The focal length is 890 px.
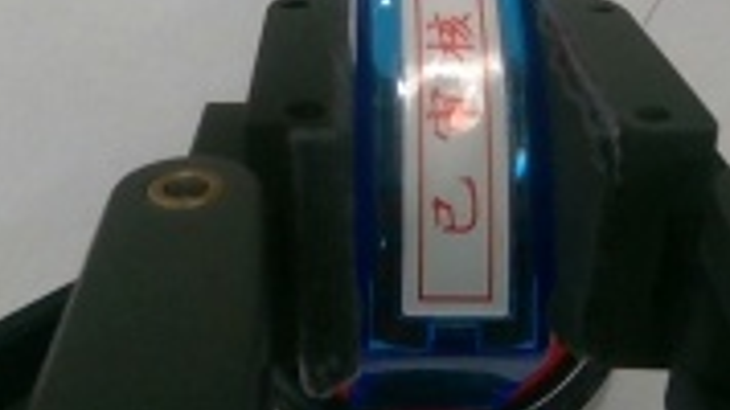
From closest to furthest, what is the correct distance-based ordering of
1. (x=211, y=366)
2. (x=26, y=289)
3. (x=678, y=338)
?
(x=211, y=366) < (x=678, y=338) < (x=26, y=289)

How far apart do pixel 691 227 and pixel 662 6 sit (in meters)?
0.10

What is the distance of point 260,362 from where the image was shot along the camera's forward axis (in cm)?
6.5

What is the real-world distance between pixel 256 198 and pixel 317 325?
0.02 meters

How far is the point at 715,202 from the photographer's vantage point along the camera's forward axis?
0.258ft

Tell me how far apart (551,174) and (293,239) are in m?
0.03

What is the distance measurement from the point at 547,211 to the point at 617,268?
0.44 inches

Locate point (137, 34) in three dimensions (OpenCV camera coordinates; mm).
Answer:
(-43, -32, 167)

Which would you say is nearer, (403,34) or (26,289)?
(403,34)

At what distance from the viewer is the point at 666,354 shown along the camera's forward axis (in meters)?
0.09

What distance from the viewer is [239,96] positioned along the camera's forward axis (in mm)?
163

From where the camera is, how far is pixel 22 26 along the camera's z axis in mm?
166

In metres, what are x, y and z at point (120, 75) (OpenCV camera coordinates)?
(-0.045, -0.024, 0.163)

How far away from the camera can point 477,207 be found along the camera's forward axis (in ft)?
0.30

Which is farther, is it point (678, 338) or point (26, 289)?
point (26, 289)

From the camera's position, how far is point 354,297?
0.09 meters

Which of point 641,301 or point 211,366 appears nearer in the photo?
point 211,366

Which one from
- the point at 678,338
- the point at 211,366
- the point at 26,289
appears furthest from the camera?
the point at 26,289

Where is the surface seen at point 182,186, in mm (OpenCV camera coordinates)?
(-17, -2, 82)

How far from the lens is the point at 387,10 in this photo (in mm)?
99

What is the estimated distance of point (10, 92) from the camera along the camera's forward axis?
0.16 m
